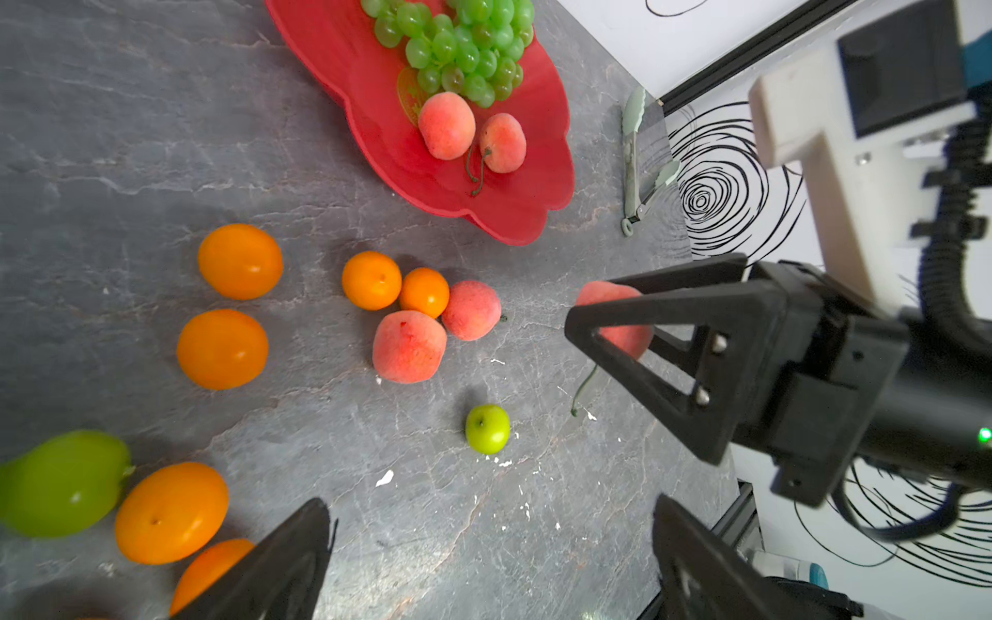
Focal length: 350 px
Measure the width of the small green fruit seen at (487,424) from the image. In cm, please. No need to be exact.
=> 3 centimeters
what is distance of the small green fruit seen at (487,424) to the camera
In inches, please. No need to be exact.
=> 9 inches
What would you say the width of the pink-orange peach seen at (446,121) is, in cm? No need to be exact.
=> 4 centimeters
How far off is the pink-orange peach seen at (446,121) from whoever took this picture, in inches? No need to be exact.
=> 10 inches
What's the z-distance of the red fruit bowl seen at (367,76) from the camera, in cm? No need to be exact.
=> 25 centimeters
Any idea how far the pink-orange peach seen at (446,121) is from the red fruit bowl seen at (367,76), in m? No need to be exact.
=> 0.07 meters
